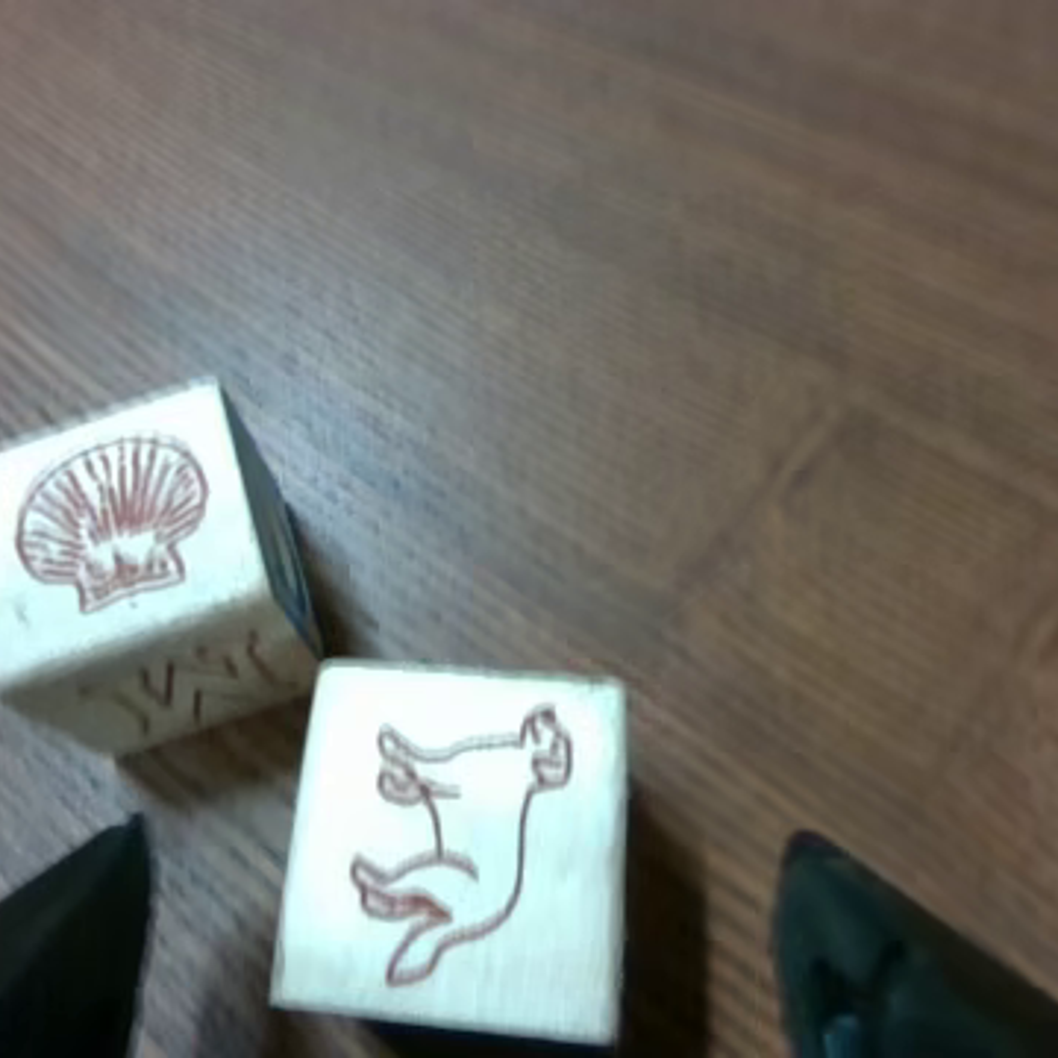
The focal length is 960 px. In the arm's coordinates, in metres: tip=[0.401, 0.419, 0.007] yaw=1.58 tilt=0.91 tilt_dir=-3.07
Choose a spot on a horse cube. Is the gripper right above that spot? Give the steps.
Horse cube: at (451, 927)
Spot straight below the gripper: (461, 877)
Offset right in the image ≈ 0.001 m
Offset up in the image ≈ -0.006 m
Image right, in the arm's axes = (cos(yaw), sin(yaw)) = (cos(1.58), sin(1.58)) = (-0.009, 1.000)
Image up, in the arm's axes = (-sin(yaw), cos(yaw)) = (-1.000, -0.009)
Move = offset right * image right + offset up * image up = 0.001 * (-0.009, 1.000) + (-0.006) * (-1.000, -0.009) = (0.006, 0.001) m
Goal = tip + move = (0.401, 0.419) + (0.006, 0.001) = (0.407, 0.420) m
Distance to move = sqrt(0.006^2 + 0.001^2) = 0.006 m
Lined up (within 0.02 m)? 0.006 < 0.02, so yes
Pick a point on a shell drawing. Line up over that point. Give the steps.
Shell drawing: at (116, 501)
Spot straight below the gripper: (461, 877)
Offset right in the image ≈ -0.037 m
Offset up in the image ≈ 0.037 m
Image right, in the arm's axes = (cos(yaw), sin(yaw)) = (cos(1.58), sin(1.58)) = (-0.009, 1.000)
Image up, in the arm's axes = (-sin(yaw), cos(yaw)) = (-1.000, -0.009)
Move = offset right * image right + offset up * image up = -0.037 * (-0.009, 1.000) + 0.037 * (-1.000, -0.009) = (-0.037, -0.037) m
Goal = tip + move = (0.401, 0.419) + (-0.037, -0.037) = (0.364, 0.382) m
Distance to move = sqrt((-0.037)^2 + (-0.037)^2) = 0.052 m
Already lined up (within 0.02 m)? 0.052 >= 0.02, so no
